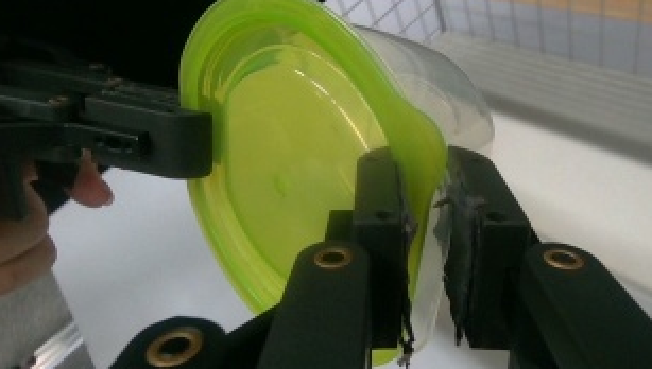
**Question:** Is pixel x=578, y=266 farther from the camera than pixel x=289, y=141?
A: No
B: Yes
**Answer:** A

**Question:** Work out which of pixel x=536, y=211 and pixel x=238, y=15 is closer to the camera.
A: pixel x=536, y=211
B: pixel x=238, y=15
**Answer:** B

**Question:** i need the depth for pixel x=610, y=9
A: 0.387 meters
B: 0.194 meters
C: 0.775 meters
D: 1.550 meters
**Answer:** A

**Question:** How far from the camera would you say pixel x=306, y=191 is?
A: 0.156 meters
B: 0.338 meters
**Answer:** A

